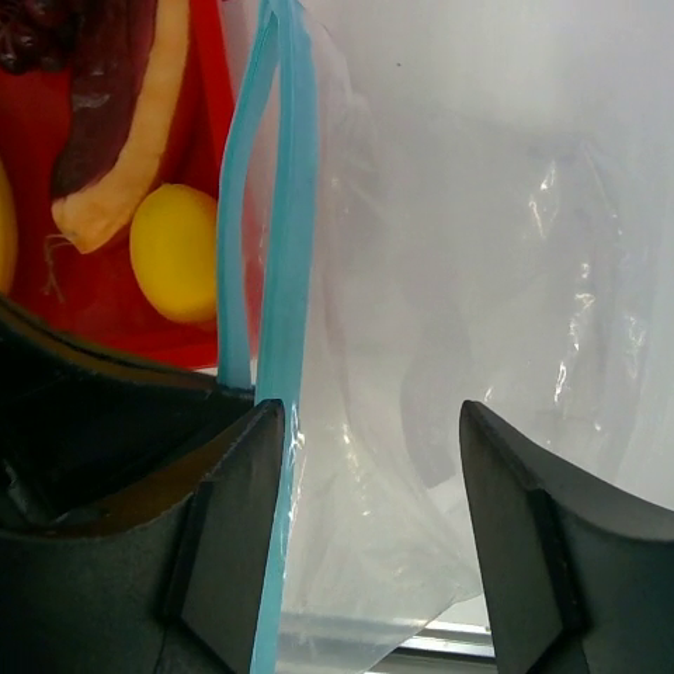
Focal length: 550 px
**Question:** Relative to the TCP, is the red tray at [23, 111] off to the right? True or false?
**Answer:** False.

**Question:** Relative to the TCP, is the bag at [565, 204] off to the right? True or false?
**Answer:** True.

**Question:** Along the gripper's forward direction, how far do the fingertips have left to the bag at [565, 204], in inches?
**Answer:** About 8.2 in.

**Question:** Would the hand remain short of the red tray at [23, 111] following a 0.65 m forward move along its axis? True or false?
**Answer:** False.

